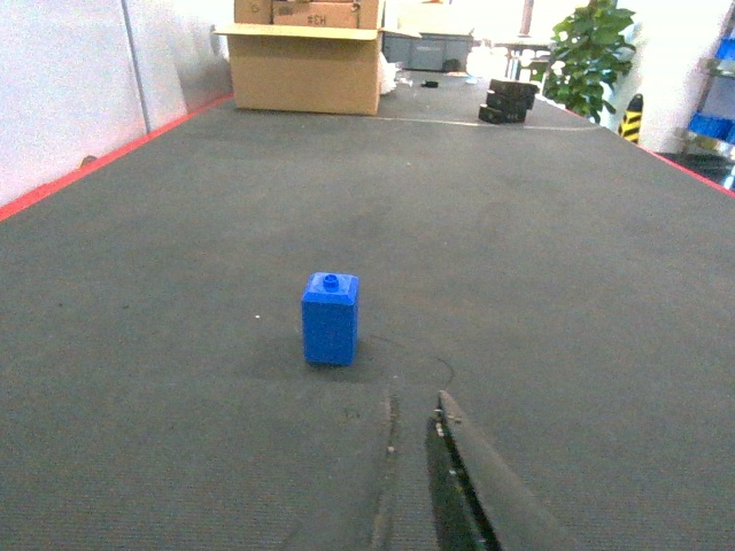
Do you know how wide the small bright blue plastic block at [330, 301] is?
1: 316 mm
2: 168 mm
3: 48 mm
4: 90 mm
3
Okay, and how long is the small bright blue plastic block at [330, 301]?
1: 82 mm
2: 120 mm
1
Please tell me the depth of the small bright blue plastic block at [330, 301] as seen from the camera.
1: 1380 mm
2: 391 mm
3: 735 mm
2
